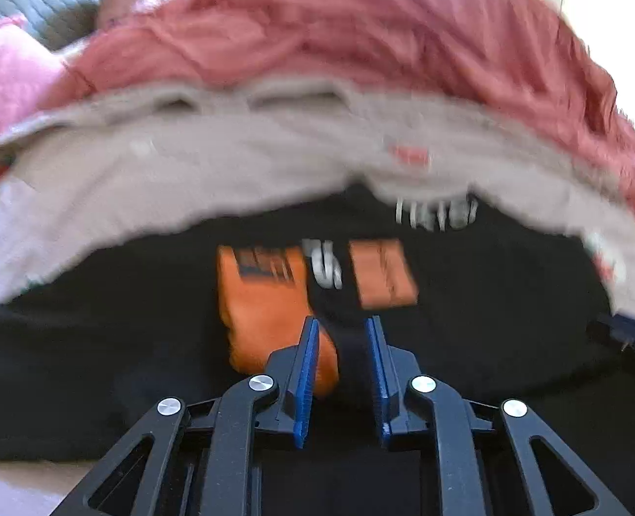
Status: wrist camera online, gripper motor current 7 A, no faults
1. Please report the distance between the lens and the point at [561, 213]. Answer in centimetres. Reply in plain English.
That's 31.5 centimeters.
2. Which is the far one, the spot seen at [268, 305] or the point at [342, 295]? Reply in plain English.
The point at [342, 295] is the more distant one.
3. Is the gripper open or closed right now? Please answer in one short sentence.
The gripper is open, with a gap between its two jaws.
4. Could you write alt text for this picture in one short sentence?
A robotic gripper reaches over black fabric and an orange piece of cloth lying on rumpled bedding.
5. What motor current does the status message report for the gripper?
7 A
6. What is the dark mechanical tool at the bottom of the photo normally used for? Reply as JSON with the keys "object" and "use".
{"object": "gripper", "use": "grasping and holding things"}
